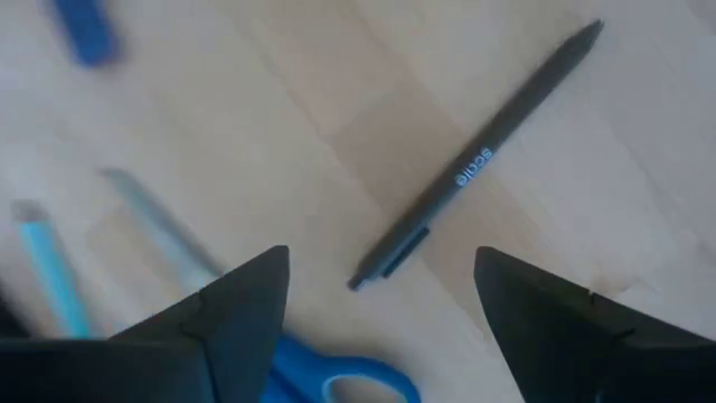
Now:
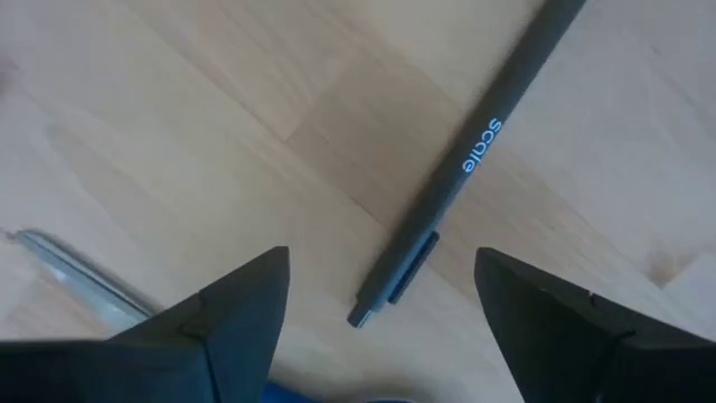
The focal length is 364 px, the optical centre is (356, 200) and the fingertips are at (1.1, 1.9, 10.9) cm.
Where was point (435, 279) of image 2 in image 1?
[421, 265]
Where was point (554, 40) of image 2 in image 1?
[543, 97]
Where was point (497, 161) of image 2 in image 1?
[485, 185]
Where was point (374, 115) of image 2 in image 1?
[397, 130]
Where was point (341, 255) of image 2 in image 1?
[350, 233]
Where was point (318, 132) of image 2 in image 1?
[353, 137]
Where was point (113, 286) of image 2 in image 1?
[169, 219]
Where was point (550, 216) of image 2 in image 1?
[520, 233]
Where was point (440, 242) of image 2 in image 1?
[429, 236]
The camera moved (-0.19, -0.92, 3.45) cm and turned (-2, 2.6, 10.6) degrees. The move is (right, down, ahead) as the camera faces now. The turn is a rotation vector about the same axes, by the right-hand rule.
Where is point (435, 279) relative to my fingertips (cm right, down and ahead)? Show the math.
Match in image 1: (421, 265)
Lens distortion: small
Without the rotation = (421, 265) rotated by (2, -2.6, -10.6) degrees = (413, 240)
Parallax in y = 240 - 279 = -39 px
Pixels from centre = 240 - 200 = 40 px
Depth = (focal length * move down - pixels from centre * move ahead) / parallax = (364 * (-0.92) - 40 * 3.45) / (-39) = (-334.88 - 138) / (-39) = -472.88 / (-39) = 12.1 cm
Right of the camera = (x - centre x) * depth / focal length = (435 - 356) * 12.1 / 364 = 2.6 cm
Down from the camera = (y - centre y) * depth / focal length = (279 - 200) * 12.1 / 364 = 2.6 cm
From the fingertips = (right, down, depth) - fingertips = (2.6, 2.6, 12.1) - (1.1, 1.9, 10.9) = (1.5, 0.7, 1.2) cm
Is that point where the fingertips would close? maybe
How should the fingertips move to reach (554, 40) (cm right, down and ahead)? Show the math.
Match in image 1: (543, 97)
Lens distortion: small
Without the rotation = (543, 97) rotated by (2, -2.6, -10.6) degrees = (502, 54)
Parallax in x = 502 - 554 = -52 px
Pixels from centre = 502 - 356 = 146 px
Depth = (focal length * move right - pixels from centre * move ahead) / parallax = (364 * (-0.19) - 146 * 3.45) / (-52) = (-69.16 - 503.7) / (-52) = -572.86 / (-52) = 11.0 cm
Right of the camera = (x - centre x) * depth / focal length = (554 - 356) * 11.0 / 364 = 6.0 cm
Down from the camera = (y - centre y) * depth / focal length = (40 - 200) * 11.0 / 364 = -4.8 cm
From the fingertips = (right, down, depth) - fingertips = (6.0, -4.8, 11.0) - (1.1, 1.9, 10.9) = (4.9, -6.7, 0.1) cm
Is that point where the fingertips would close? no
